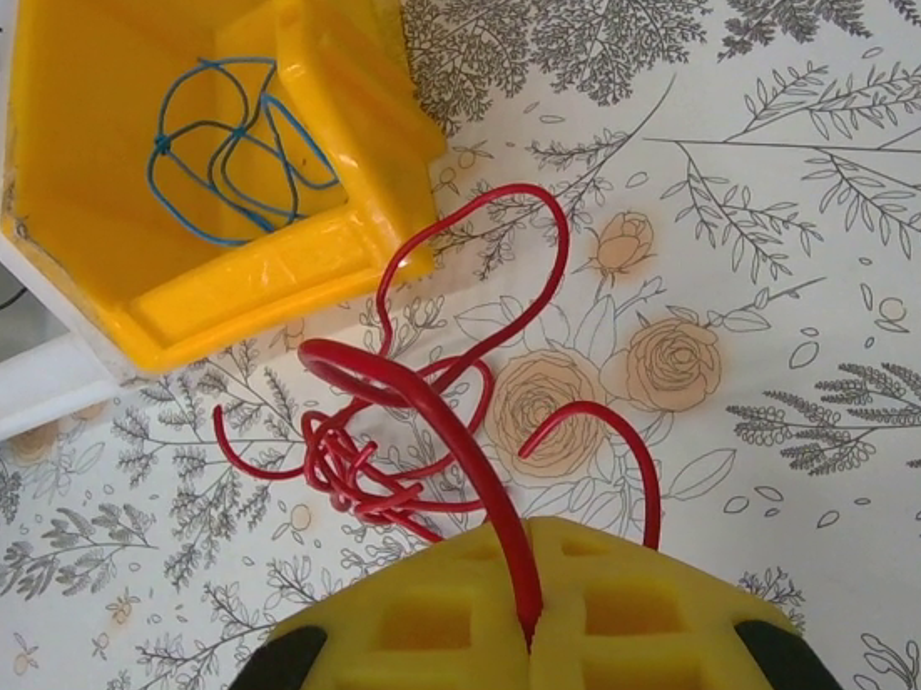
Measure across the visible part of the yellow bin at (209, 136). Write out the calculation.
Real span ≈ 14.0 cm
Edges: (7, 136), (442, 136)
Apparent span = 442 - 7 = 435 px
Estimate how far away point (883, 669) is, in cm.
14.5
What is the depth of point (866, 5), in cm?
18.1
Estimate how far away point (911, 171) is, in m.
0.166
